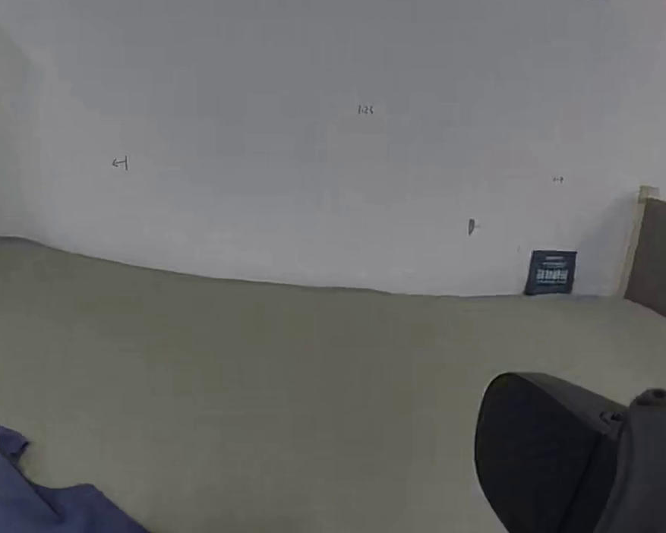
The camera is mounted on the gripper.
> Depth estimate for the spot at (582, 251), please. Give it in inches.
I'd say 49.8 inches.
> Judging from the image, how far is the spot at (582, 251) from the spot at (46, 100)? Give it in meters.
It comes to 1.682 meters.
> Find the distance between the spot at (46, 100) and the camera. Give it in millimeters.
952 millimeters, roughly.
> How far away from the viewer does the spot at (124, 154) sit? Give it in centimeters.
The depth is 102.8 centimeters.
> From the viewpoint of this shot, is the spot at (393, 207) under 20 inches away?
No.
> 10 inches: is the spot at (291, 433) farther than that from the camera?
Yes.
